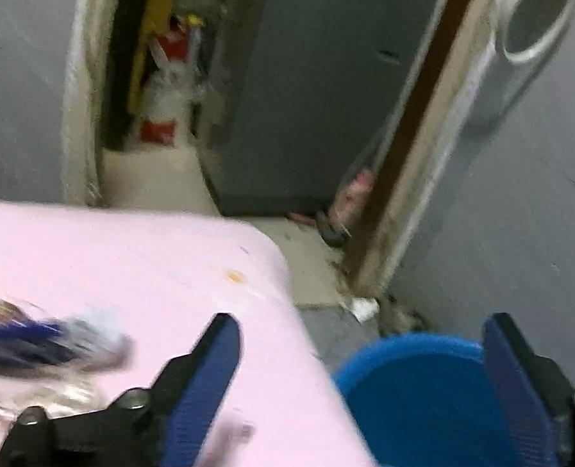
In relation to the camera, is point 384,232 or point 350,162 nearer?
point 384,232

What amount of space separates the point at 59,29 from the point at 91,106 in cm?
14.9

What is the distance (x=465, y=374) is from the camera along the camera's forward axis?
15.63 inches

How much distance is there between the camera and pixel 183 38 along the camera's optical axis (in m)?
1.349

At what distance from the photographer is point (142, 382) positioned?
0.633 ft

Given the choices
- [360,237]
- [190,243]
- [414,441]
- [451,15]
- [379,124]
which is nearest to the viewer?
[190,243]

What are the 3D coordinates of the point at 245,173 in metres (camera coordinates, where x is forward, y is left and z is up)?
(1.157, 0.128, 0.177)

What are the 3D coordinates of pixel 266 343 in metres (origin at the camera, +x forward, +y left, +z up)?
(0.236, 0.014, -0.067)

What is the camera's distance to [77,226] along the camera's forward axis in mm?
287

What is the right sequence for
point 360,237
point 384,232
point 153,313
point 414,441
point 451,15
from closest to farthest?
point 153,313, point 414,441, point 451,15, point 384,232, point 360,237

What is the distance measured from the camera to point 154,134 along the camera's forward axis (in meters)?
1.491

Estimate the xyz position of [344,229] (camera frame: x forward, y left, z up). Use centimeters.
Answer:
(122.4, -17.8, 1.4)

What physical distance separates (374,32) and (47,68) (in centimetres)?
84.6

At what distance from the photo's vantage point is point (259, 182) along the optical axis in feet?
3.901

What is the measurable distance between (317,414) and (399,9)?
1096 mm

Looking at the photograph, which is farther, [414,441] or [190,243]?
[414,441]

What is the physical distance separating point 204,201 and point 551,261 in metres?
1.039

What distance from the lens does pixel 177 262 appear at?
0.278 metres

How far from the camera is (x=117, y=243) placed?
0.929 feet

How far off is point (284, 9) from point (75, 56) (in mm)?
565

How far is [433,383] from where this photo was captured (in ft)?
1.358

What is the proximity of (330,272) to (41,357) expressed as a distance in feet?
3.334

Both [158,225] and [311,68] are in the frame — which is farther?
[311,68]
